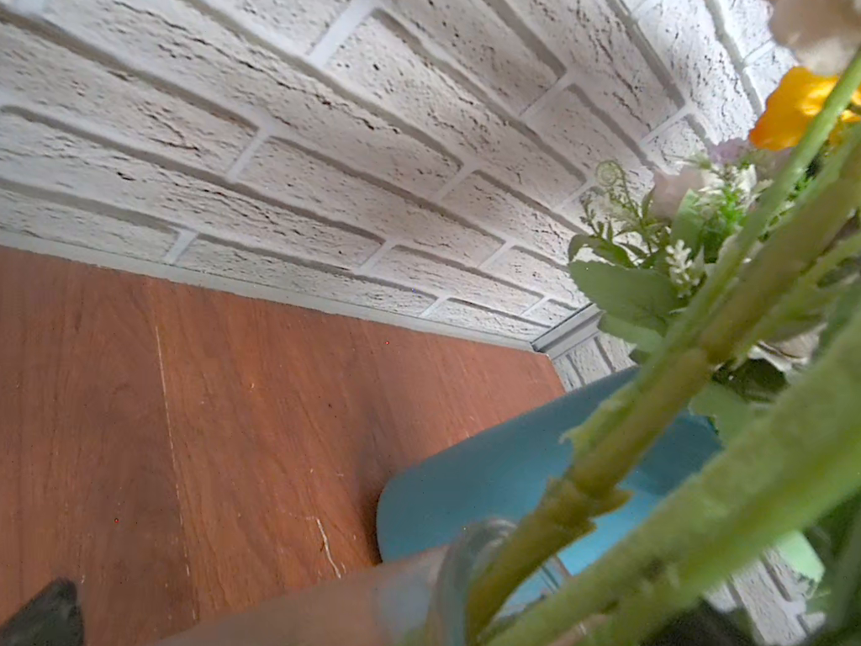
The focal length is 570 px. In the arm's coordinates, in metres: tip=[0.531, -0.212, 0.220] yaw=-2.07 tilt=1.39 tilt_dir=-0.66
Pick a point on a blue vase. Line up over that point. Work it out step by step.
Blue vase: pixel (483, 479)
Spot straight below the gripper: below the picture
Offset right in the picture ≈ 0.189 m
Offset up in the picture ≈ 0.145 m
Picture right, in the arm's axes = (cos(yaw), sin(yaw)) = (cos(-2.07), sin(-2.07)) = (-0.479, -0.878)
Picture up, in the arm's axes = (-sin(yaw), cos(yaw)) = (0.878, -0.479)
Move = offset right × picture right + offset up × picture up = 0.189 × (-0.479, -0.878) + 0.145 × (0.878, -0.479) = (0.037, -0.235) m
Goal = tip + move = (0.531, -0.212) + (0.037, -0.235) = (0.568, -0.447) m
Distance to move = √(0.037² + (-0.235)²) = 0.238 m
Already lined up (within 0.02 m)? 0.238 ≥ 0.02, so no
